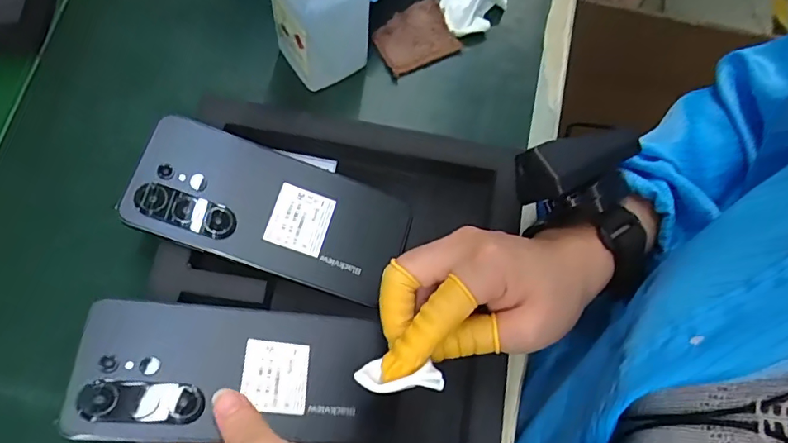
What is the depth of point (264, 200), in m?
0.326
